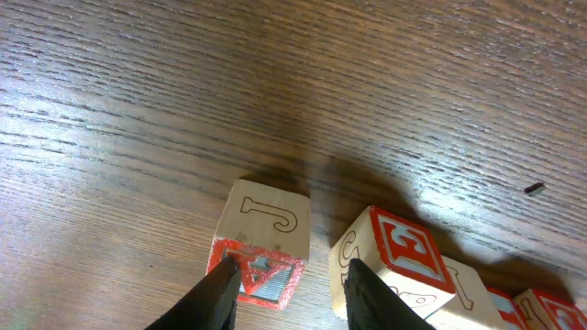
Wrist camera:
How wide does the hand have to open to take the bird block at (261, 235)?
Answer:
1.2 in
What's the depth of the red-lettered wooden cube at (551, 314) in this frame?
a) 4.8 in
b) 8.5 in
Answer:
a)
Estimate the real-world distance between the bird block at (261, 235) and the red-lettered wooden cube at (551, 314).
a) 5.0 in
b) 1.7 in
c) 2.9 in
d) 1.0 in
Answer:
a)
